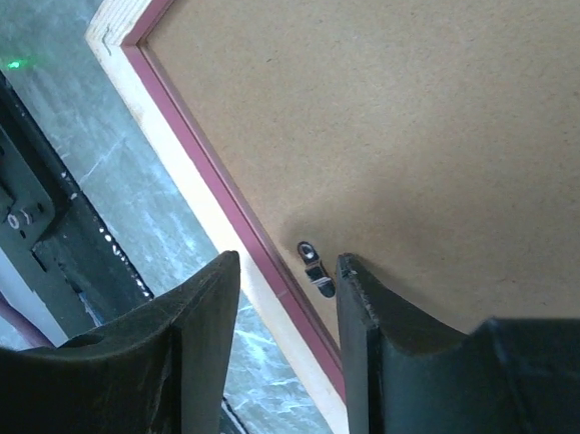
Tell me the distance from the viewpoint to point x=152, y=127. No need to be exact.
16 centimetres
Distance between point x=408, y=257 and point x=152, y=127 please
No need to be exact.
10 centimetres
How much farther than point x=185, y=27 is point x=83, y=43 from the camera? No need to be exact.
5 centimetres
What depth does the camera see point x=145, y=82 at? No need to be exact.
16 centimetres
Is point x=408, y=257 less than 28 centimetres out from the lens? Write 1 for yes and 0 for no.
1
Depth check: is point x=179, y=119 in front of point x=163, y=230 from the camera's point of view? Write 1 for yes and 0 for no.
1
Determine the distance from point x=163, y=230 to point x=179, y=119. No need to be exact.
8 centimetres
